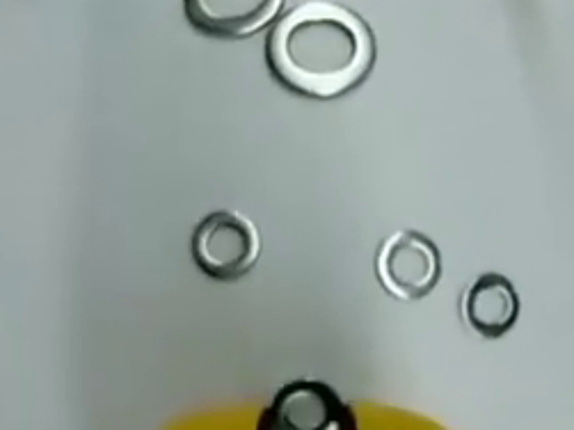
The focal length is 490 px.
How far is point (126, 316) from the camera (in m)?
0.130
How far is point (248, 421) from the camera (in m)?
0.091
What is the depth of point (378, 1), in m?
0.157
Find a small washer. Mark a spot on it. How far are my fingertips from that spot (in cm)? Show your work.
Where the fingertips would meet: at (305, 415), depth ≈ 12.5 cm
Small washer: at (323, 85), depth ≈ 14.7 cm
Ahead = object depth - fingertip depth = 14.7 - 12.5 = 2.2 cm
Right of the fingertips ≈ 0.6 cm
Down from the fingertips ≈ -9.5 cm
Total distance = √(ahead² + right² + down²) = √(2.2² + 0.6² + (-9.5)²) = 9.8 cm
